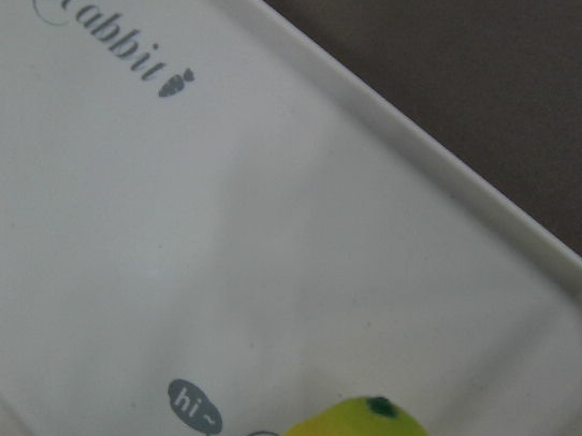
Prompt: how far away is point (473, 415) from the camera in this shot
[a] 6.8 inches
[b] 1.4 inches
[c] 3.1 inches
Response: a

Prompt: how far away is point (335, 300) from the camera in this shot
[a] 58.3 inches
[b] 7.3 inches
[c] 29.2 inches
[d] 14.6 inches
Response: b

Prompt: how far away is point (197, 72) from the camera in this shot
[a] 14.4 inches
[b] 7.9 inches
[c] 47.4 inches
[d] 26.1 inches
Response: b

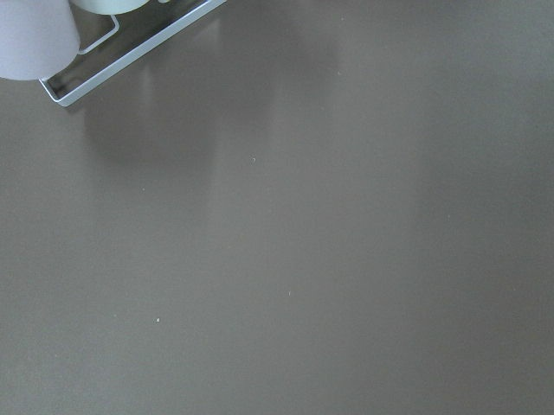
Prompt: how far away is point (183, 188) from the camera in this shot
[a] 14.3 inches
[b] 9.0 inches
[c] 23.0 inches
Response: a

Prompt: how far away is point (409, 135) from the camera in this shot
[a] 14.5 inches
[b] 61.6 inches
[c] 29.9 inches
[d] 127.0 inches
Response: a

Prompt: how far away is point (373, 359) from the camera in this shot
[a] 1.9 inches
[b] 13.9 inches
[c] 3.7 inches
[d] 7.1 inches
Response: b

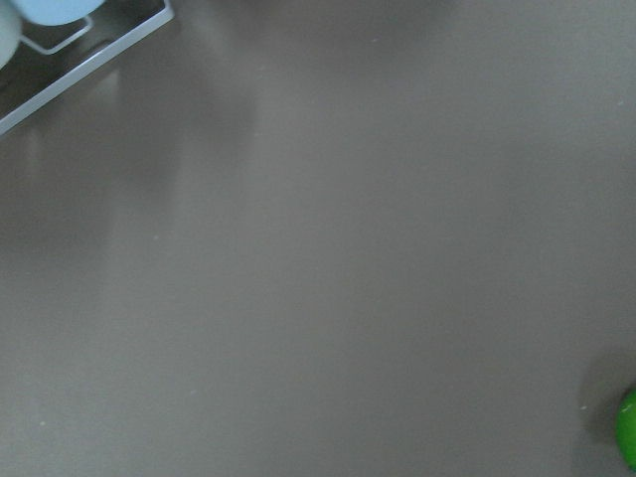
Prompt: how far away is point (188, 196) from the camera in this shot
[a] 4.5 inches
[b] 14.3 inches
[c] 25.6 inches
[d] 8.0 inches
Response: b

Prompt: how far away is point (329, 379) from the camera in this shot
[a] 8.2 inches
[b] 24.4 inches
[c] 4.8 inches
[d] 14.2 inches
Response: d

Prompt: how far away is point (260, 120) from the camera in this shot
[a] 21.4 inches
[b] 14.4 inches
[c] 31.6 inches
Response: b

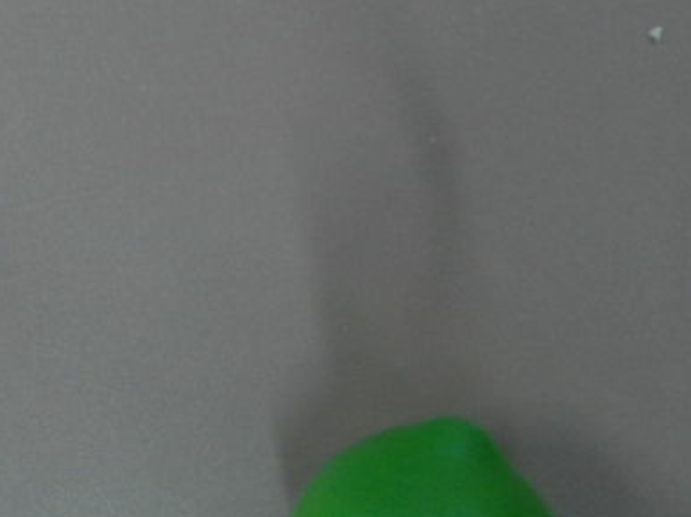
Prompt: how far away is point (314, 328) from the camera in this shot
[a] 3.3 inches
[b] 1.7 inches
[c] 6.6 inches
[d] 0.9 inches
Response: c

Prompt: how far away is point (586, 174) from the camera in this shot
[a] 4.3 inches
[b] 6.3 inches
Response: b

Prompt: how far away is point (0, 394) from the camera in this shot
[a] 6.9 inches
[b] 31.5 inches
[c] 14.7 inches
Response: a

